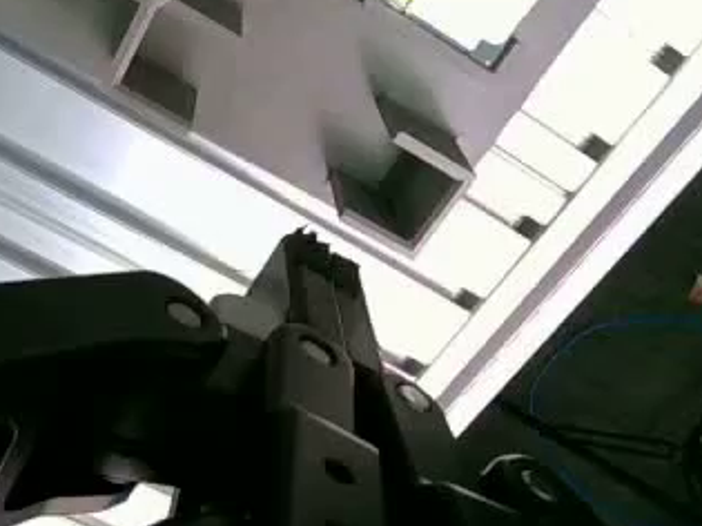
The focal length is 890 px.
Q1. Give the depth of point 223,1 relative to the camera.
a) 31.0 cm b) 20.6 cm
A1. a

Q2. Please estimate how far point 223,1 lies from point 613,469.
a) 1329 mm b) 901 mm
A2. a

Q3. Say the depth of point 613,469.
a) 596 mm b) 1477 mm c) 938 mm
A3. b

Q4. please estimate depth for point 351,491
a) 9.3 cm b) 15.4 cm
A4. a

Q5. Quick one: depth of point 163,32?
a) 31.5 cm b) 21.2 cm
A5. a

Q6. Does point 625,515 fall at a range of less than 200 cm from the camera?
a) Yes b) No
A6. a

